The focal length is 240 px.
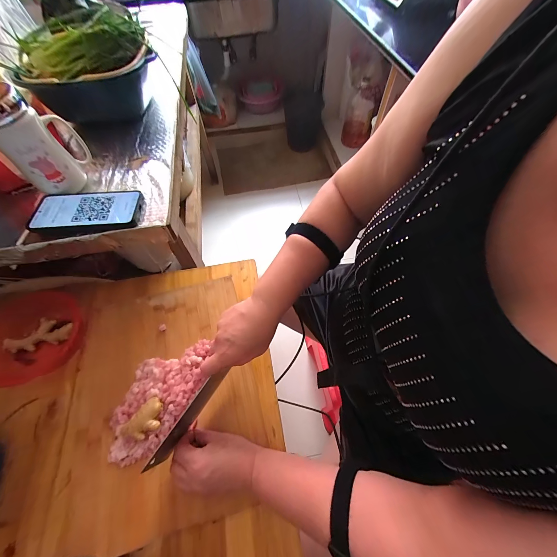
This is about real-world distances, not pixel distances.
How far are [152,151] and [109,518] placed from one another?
623 mm

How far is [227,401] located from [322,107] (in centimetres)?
216.3

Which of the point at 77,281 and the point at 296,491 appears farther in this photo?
the point at 77,281

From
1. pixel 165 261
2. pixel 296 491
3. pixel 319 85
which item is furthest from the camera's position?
pixel 319 85

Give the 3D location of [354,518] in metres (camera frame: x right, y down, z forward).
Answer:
(0.074, 0.235, 0.238)

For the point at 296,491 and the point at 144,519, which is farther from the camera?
the point at 144,519

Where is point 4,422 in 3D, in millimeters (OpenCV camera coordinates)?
(-489, 257, 434)

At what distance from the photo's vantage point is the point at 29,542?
352 mm

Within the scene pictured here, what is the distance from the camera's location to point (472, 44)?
0.168 m

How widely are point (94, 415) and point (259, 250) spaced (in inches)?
51.70

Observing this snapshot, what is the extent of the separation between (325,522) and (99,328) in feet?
1.636

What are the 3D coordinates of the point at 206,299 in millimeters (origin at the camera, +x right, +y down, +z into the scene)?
(-154, 45, 517)

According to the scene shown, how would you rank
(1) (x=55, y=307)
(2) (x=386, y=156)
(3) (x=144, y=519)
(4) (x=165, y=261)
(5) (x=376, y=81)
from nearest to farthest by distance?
(2) (x=386, y=156) → (3) (x=144, y=519) → (1) (x=55, y=307) → (4) (x=165, y=261) → (5) (x=376, y=81)

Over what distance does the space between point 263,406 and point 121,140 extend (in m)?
0.690

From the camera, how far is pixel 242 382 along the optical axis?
0.443 m

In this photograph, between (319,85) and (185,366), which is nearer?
(185,366)

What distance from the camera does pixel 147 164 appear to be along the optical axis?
46.9cm

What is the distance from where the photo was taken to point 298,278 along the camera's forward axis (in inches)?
13.30

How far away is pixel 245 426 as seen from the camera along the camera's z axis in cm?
40.7

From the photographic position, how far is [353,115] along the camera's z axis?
1534 mm

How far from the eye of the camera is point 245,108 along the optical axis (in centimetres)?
186.7

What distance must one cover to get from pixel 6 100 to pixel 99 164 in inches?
6.11

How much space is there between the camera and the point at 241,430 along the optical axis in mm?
402
